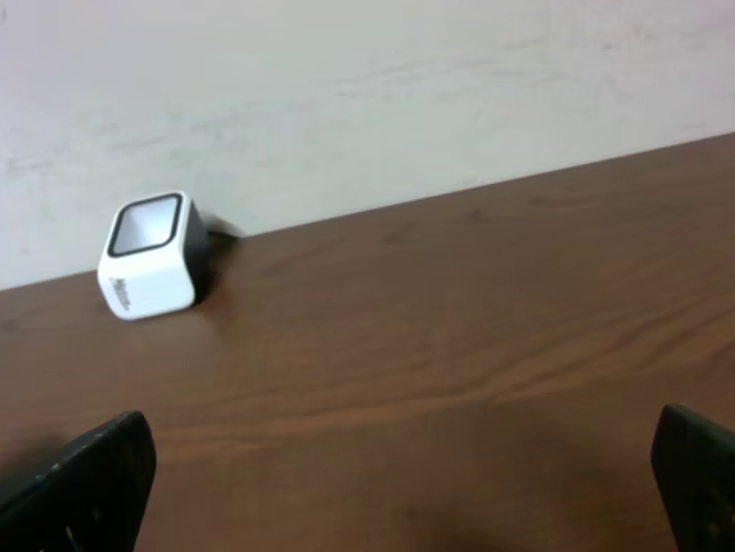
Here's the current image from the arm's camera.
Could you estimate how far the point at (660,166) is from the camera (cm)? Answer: Roughly 54.4 cm.
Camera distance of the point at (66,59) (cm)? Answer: Roughly 52.9 cm.
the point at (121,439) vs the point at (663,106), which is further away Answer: The point at (663,106).
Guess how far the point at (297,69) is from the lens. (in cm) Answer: Roughly 53.7 cm.
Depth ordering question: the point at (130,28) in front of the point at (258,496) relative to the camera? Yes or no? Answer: No.
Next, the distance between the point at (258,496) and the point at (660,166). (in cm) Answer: Roughly 53.3 cm.
